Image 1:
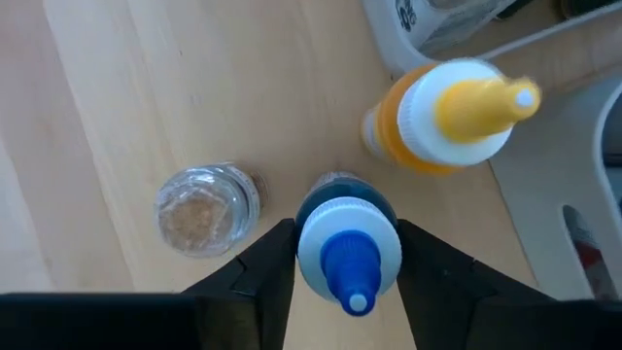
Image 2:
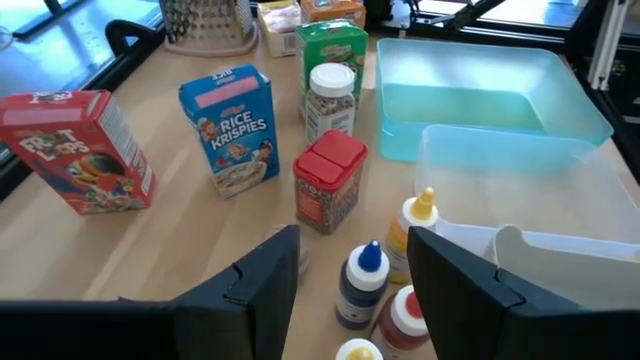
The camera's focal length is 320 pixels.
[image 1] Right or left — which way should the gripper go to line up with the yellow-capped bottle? right
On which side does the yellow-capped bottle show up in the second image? right
